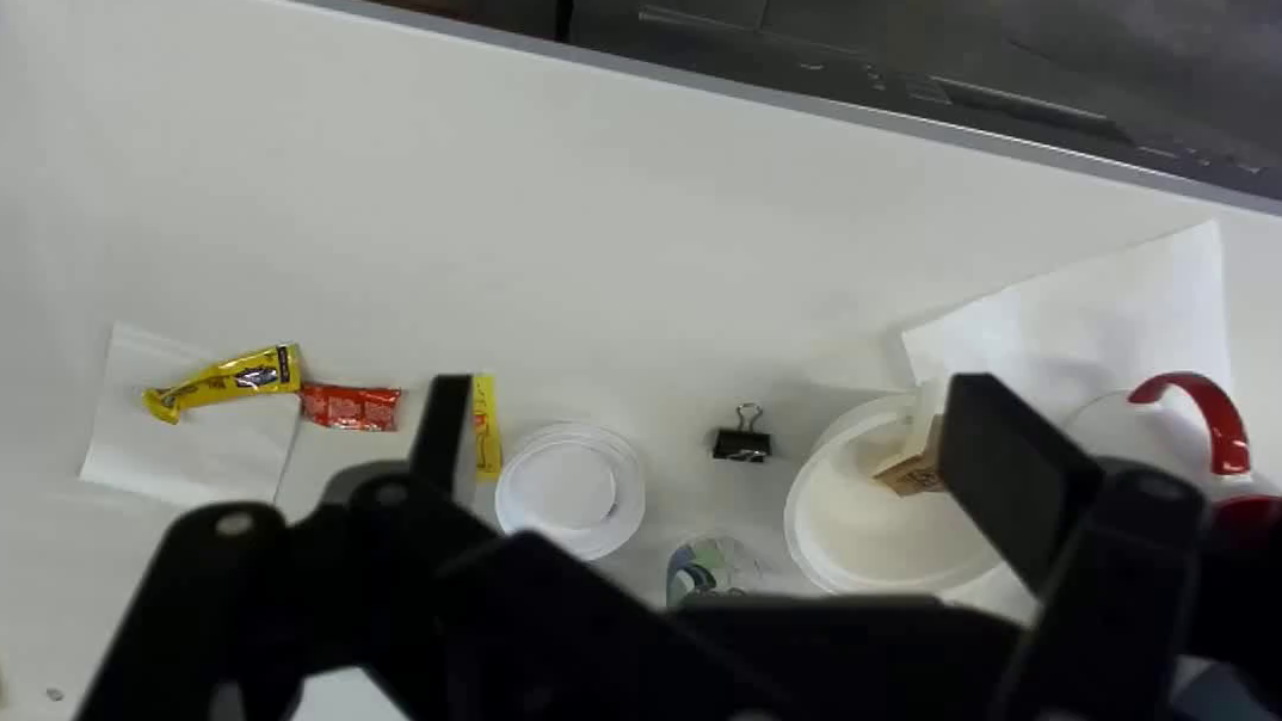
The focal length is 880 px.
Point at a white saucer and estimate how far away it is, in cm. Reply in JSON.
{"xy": [572, 492], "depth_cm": 55.3}
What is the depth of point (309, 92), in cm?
45.9
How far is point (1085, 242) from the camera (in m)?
0.488
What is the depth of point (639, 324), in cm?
51.9
